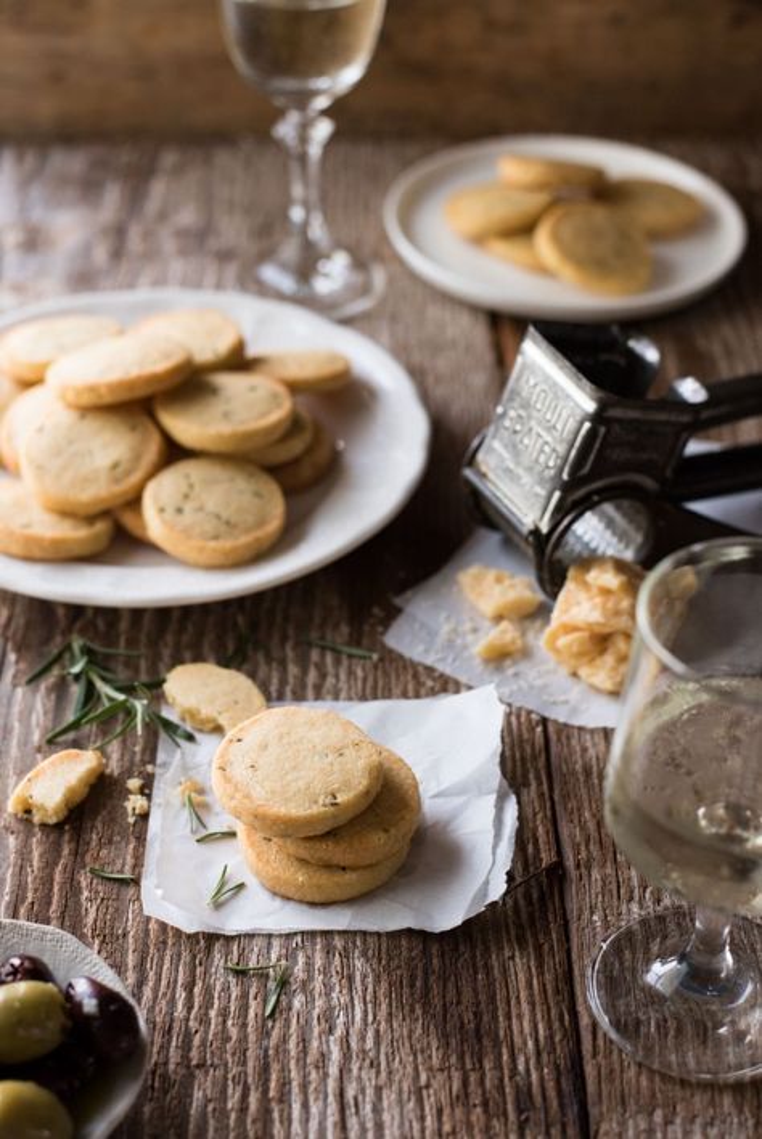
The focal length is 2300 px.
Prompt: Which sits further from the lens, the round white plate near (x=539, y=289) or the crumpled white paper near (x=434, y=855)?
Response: the round white plate

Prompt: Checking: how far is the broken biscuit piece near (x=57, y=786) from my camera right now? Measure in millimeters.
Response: 769 mm

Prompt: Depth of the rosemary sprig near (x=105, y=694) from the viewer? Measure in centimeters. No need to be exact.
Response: 81 cm

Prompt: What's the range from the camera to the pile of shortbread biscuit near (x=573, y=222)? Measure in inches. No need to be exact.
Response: 42 in

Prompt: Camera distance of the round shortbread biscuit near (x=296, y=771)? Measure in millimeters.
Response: 725 mm

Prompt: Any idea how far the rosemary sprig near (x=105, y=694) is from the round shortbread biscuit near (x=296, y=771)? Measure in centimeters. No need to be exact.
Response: 11 cm

